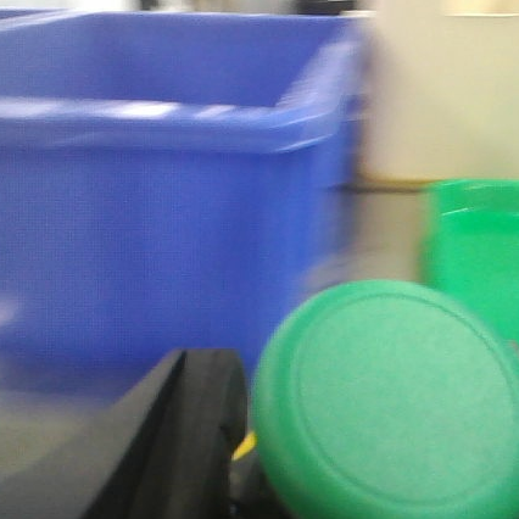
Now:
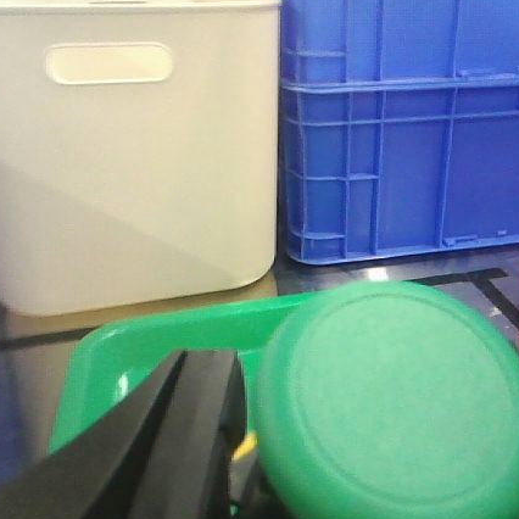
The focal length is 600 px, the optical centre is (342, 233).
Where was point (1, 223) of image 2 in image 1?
[388, 108]
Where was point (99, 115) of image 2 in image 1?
[467, 38]
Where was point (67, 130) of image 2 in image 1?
[445, 48]
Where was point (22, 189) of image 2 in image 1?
[407, 86]
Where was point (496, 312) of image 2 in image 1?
out of view
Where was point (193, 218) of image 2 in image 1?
[509, 121]
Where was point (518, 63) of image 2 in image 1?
out of view
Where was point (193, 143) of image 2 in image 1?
out of view
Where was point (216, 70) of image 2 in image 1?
out of view
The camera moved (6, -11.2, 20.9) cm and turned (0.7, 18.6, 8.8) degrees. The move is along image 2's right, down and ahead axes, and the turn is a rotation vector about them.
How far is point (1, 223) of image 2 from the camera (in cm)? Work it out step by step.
Same point in image 1: (388, 108)
Lens distortion: small
Without the rotation = (388, 108) rotated by (-0.7, -18.6, -8.8) degrees = (171, 121)
Parallax in x = 171 - 1 = 170 px
Pixels from centre = 171 - 342 = -171 px
Depth = (focal length * move right - pixels from centre * move ahead) / parallax = (600 * 6 - (-171) * 20.9) / 170 = (3600 - (-3573.9)) / 170 = 7173.9 / 170 = 42.2 cm
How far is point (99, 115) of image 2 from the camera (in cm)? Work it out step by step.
Same point in image 1: (467, 38)
Lens distortion: small
Without the rotation = (467, 38) rotated by (-0.7, -18.6, -8.8) degrees = (240, 46)
Parallax in x = 240 - 99 = 141 px
Pixels from centre = 240 - 342 = -102 px
Depth = (focal length * move right - pixels from centre * move ahead) / parallax = (600 * 6 - (-102) * 20.9) / 141 = (3600 - (-2131.8)) / 141 = 5731.8 / 141 = 40.7 cm
